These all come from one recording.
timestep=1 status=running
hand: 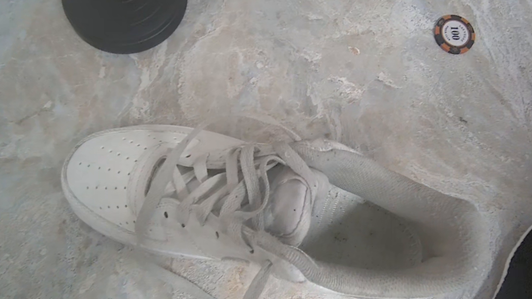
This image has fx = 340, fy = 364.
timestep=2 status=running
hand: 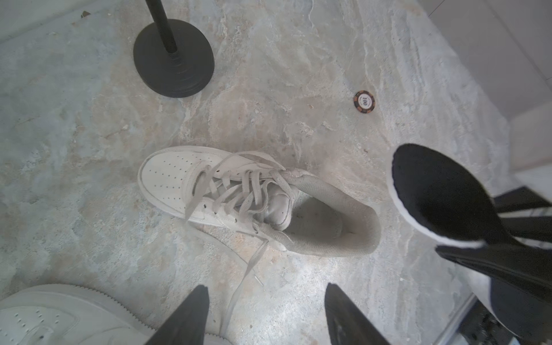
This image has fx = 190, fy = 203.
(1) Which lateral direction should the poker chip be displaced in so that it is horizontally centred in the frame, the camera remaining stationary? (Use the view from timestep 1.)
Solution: left
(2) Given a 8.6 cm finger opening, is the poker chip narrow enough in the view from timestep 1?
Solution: yes
